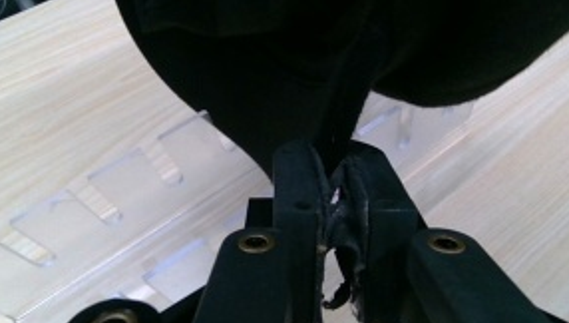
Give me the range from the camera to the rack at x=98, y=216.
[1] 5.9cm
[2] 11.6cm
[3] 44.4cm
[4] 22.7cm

4

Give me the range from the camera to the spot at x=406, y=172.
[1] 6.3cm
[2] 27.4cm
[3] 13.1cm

2

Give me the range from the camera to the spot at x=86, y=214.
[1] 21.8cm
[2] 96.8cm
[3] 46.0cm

1

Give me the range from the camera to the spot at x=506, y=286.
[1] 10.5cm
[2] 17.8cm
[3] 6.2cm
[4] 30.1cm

3

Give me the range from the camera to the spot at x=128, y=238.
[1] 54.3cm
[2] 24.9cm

2

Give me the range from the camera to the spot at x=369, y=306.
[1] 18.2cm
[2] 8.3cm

2

